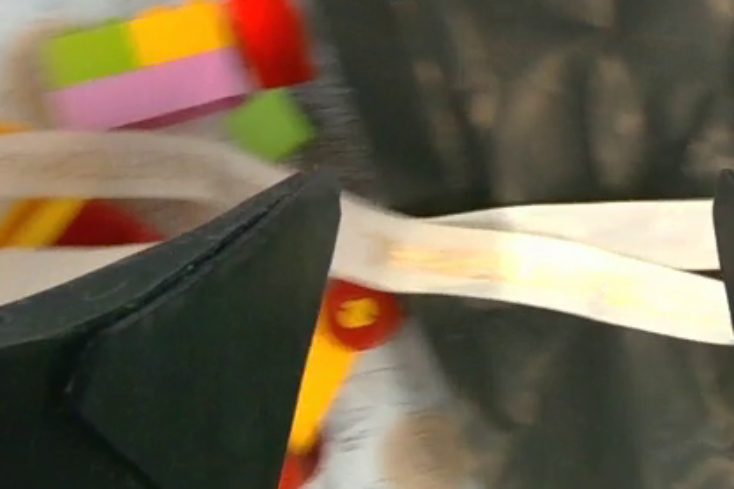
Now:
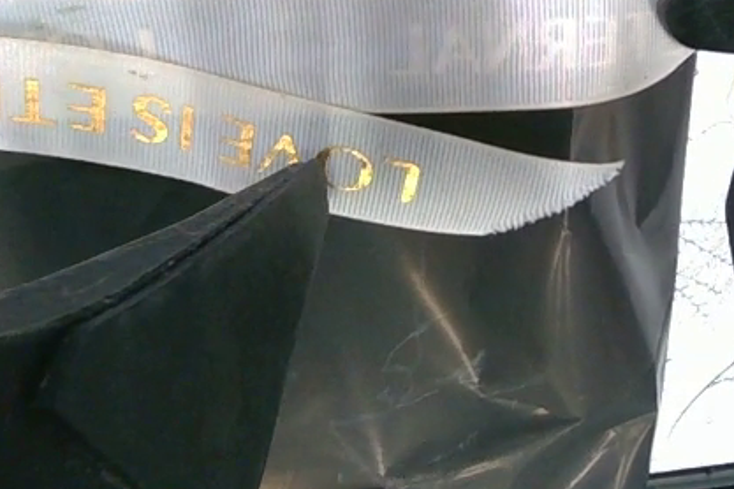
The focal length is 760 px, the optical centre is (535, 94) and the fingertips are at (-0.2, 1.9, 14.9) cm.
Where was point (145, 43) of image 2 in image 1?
[564, 232]
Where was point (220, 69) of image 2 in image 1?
[599, 246]
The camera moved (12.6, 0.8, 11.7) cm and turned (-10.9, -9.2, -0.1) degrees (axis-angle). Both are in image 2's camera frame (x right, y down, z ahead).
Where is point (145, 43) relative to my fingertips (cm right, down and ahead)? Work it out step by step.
In image 1: (564, 232)
Lens distortion: small
Without the rotation = (564, 232) rotated by (10.9, 9.2, 0.1) degrees = (687, 87)
Disparity in x = 687 - 145 = 542 px
Pixels from centre = 687 - 535 = 152 px
Depth = (focal length * move right - pixels from centre * move ahead) / disparity = (760 * 12.6 - 152 * 11.7) / 542 = (9576 - 1778.4) / 542 = 7797.6 / 542 = 14.4 cm
Right of the camera = (x - centre x) * depth / focal length = (145 - 535) * 14.4 / 760 = -7.4 cm
Down from the camera = (y - centre y) * depth / focal length = (43 - 94) * 14.4 / 760 = -1.0 cm
Offset = (right, down, depth) - fingertips = (-7.4, -1.0, 14.4) - (-0.2, 1.9, 14.9) = (-7.2, -2.9, -0.5) cm
Between the fingers? no
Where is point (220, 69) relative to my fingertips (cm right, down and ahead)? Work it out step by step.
In image 1: (599, 246)
Lens distortion: small
Without the rotation = (599, 246) rotated by (10.9, 9.2, 0.1) degrees = (722, 101)
Disparity in x = 722 - 220 = 502 px
Pixels from centre = 722 - 535 = 187 px
Depth = (focal length * move right - pixels from centre * move ahead) / disparity = (760 * 12.6 - 187 * 11.7) / 502 = (9576 - 2187.9) / 502 = 7388.1 / 502 = 14.7 cm
Right of the camera = (x - centre x) * depth / focal length = (220 - 535) * 14.7 / 760 = -6.1 cm
Down from the camera = (y - centre y) * depth / focal length = (69 - 94) * 14.7 / 760 = -0.5 cm
Offset = (right, down, depth) - fingertips = (-6.1, -0.5, 14.7) - (-0.2, 1.9, 14.9) = (-5.9, -2.4, -0.2) cm
Between the fingers? no
